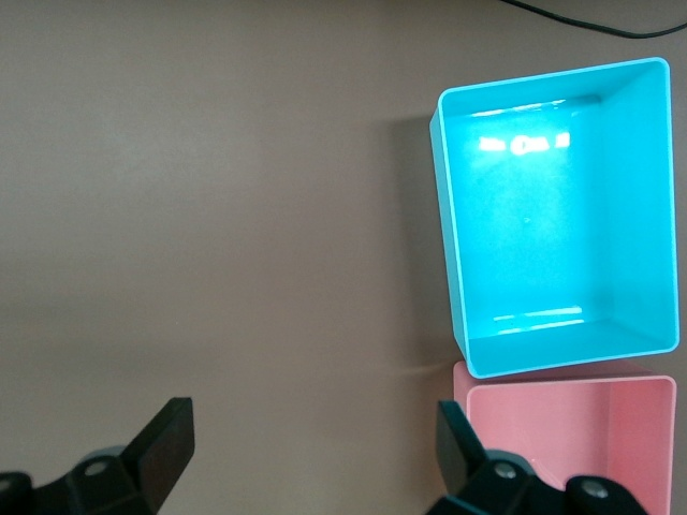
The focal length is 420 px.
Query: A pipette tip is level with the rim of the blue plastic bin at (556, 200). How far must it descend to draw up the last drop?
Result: 10.1 centimeters
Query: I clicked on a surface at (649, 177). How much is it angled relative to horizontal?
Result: 88°
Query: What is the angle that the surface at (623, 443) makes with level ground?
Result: 82°
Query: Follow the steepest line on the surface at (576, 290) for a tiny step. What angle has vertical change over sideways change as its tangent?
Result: 1°
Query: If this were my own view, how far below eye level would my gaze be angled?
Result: 84°
